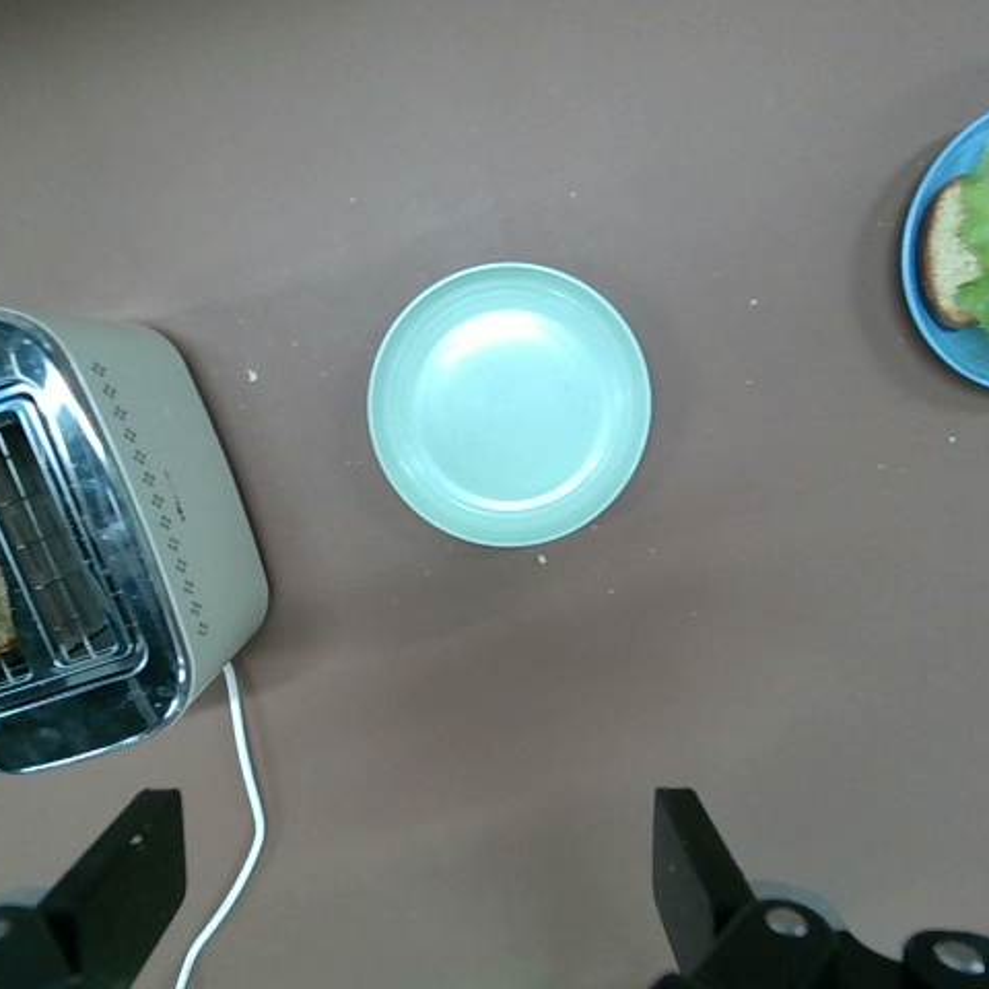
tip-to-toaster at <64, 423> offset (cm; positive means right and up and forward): (-20.3, 8.2, 25.7)
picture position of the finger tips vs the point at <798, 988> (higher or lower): higher
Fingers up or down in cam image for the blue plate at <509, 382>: up
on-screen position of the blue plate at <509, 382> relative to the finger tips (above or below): above
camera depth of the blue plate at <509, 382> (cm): 57.7
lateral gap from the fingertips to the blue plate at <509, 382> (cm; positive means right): 3.6
